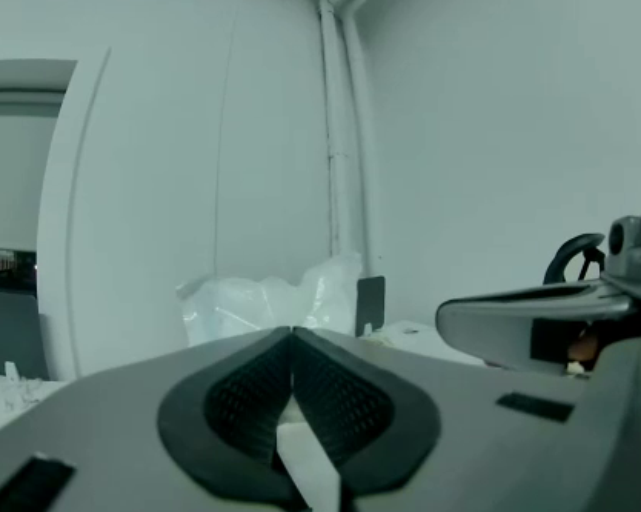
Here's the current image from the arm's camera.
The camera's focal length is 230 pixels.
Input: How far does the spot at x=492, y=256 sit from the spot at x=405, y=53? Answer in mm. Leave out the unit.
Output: 1134
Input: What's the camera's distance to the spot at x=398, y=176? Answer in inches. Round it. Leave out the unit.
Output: 44
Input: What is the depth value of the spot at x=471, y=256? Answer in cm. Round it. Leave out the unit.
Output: 92
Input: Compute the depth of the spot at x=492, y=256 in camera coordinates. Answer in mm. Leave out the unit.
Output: 853
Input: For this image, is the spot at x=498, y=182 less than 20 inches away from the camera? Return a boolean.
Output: false
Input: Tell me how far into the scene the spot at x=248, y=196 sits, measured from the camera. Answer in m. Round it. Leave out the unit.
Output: 0.79
